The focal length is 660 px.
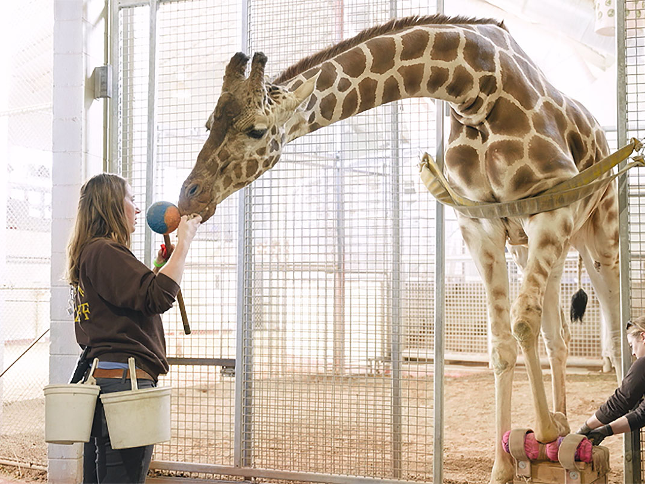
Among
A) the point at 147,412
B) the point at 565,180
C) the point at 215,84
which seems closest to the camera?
the point at 147,412

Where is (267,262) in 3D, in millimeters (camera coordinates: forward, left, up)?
(4351, 358, -133)

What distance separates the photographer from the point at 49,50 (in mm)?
7147

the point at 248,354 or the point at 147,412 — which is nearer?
the point at 147,412

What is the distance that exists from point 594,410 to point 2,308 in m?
5.82

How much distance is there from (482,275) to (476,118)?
0.79m

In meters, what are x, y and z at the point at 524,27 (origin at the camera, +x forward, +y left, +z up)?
(11.27, -3.48, 3.69)

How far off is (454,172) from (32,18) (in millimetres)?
5548

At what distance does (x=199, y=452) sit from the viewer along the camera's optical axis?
4555 millimetres

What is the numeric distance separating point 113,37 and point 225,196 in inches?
93.7

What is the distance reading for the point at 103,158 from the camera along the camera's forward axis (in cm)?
469

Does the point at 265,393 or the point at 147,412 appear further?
the point at 265,393

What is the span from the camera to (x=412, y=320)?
4.78m

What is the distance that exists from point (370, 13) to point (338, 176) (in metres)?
1.08

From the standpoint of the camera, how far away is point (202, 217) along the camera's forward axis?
9.29 ft

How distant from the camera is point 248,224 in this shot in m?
4.36

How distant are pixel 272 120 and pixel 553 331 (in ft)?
6.82

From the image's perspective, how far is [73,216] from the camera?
4404 mm

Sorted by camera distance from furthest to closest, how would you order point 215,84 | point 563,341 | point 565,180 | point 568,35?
point 568,35 > point 215,84 > point 563,341 > point 565,180

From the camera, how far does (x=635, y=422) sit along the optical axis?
3226mm

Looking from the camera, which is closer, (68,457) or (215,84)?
(68,457)

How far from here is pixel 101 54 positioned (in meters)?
4.65

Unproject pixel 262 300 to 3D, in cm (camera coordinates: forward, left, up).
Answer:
(448, 40, -39)
